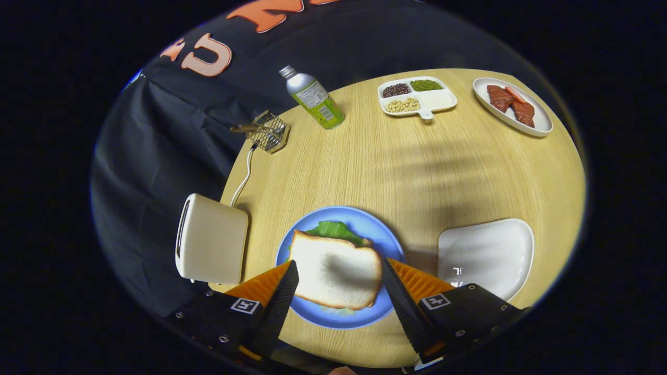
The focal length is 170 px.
The blue plate located at (367, 224) and the cream toaster located at (211, 239): how much farther off is the second one?
A) 128 millimetres
B) 269 millimetres
C) 61 millimetres
C) 61 millimetres

I want to know how far the white bread slice located at (336, 271) is from the camera.
A) 558 millimetres
B) 330 millimetres
C) 196 millimetres
D) 116 millimetres
C) 196 millimetres

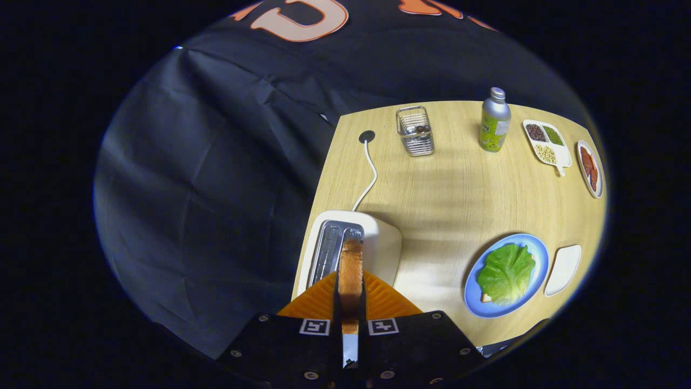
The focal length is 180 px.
Point (319, 309) and the toaster located at (380, 245): how much farther off is the second one?
A) 45 millimetres
B) 157 millimetres
C) 292 millimetres
D) 84 millimetres
B) 157 millimetres

I want to know how far the blue plate located at (475, 302) is from the camera.
A) 226 millimetres
B) 470 millimetres
A) 226 millimetres

